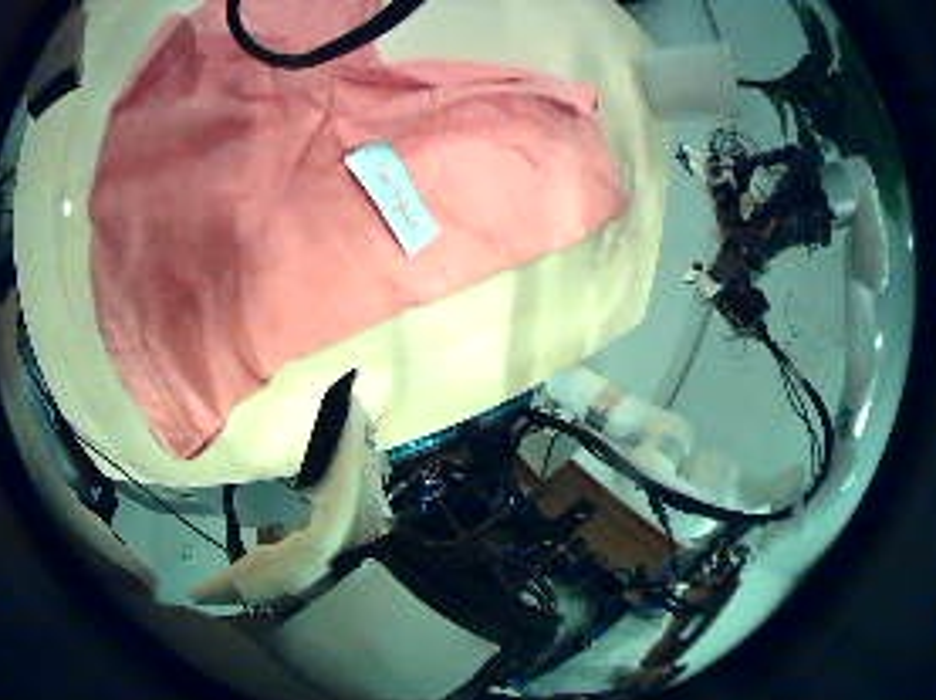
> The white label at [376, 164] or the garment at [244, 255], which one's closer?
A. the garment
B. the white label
A.
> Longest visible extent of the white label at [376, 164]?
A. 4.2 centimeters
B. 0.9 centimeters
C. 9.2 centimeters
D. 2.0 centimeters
C.
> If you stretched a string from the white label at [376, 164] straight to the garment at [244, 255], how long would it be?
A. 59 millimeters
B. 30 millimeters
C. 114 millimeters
C.
